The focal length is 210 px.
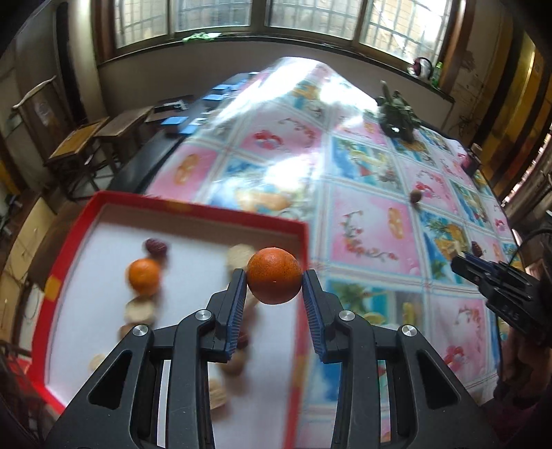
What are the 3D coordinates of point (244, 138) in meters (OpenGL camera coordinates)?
(-0.045, 0.135, -0.309)

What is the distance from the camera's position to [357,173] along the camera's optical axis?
315mm

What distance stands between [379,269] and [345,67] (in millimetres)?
1267

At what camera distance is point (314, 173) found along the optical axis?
11.93 inches

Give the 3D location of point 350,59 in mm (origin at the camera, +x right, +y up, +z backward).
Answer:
(454, 973, -902)

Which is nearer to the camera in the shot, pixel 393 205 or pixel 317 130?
pixel 393 205

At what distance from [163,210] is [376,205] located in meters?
0.277

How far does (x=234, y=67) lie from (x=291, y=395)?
146.7 centimetres

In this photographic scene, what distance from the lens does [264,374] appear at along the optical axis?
0.465 ft

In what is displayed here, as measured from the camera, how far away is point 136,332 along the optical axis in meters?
0.062

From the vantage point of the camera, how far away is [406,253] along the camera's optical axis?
0.234 m

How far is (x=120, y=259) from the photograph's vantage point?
0.182 meters

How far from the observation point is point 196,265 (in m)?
0.192

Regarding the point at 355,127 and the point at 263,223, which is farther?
the point at 355,127

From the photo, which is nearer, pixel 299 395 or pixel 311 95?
pixel 299 395

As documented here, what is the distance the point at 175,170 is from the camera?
0.262m

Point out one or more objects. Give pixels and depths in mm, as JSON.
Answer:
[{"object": "red date", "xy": [156, 247], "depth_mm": 181}, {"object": "red box", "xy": [207, 212], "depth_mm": 212}]

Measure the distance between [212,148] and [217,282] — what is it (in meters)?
0.198
